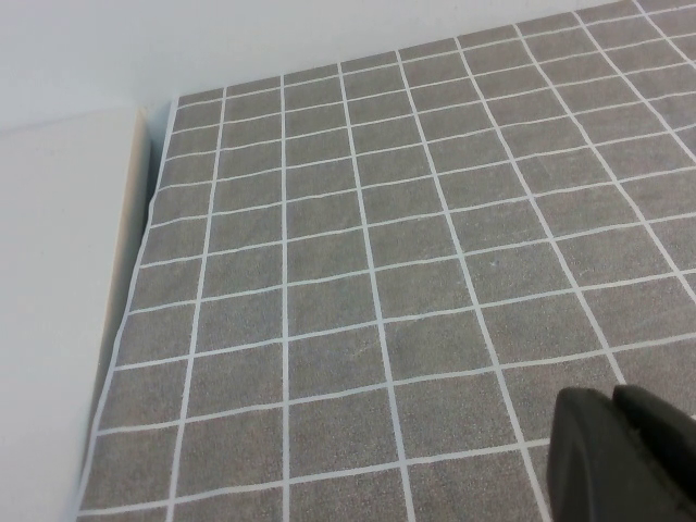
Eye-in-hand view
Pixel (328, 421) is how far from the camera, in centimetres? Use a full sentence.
Pixel (328, 421) is at a depth of 30.3 cm.
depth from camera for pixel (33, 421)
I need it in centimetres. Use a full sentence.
The camera is separated from pixel (33, 421) by 33.3 cm.
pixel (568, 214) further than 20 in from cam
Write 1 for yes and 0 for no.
0
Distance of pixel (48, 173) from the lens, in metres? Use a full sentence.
Pixel (48, 173) has a depth from the camera of 0.524 m.
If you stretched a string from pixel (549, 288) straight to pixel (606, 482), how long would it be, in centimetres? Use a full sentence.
Pixel (549, 288) and pixel (606, 482) sit about 27.4 cm from each other.
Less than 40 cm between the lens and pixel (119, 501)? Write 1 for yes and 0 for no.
1
